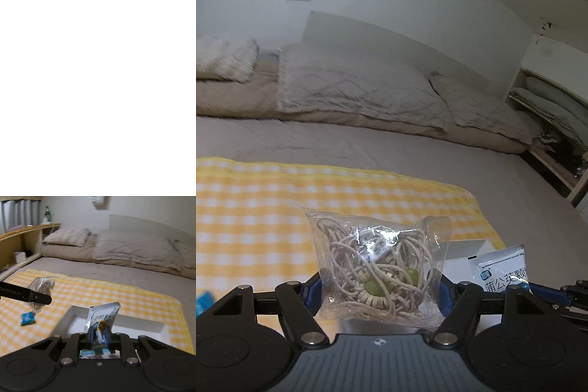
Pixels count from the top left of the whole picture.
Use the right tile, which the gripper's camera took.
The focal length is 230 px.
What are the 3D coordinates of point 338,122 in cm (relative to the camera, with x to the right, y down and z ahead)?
(-18.2, -25.8, 74.1)

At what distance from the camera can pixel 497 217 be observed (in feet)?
2.036

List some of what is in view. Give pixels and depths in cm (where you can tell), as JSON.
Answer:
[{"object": "pillows", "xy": [211, 59]}, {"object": "yellow checked cloth", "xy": [229, 193], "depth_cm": 33.7}]

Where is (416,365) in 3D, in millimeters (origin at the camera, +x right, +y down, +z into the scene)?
(7, 44, 47)

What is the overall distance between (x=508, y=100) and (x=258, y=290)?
1831 millimetres

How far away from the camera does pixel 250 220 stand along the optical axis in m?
0.316

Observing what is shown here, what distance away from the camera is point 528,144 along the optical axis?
4.118ft

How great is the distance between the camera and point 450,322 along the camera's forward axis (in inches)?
2.68

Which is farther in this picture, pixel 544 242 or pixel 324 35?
pixel 324 35

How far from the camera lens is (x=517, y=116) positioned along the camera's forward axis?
124.4 cm

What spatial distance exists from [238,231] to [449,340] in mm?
351

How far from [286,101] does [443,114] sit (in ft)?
2.136

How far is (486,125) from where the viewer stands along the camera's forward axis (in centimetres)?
108.0

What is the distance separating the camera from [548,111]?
110.8 centimetres

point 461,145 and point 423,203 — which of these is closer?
point 423,203

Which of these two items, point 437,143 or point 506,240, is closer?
point 506,240

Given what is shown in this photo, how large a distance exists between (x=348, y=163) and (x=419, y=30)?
938mm

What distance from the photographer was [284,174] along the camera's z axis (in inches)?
16.98
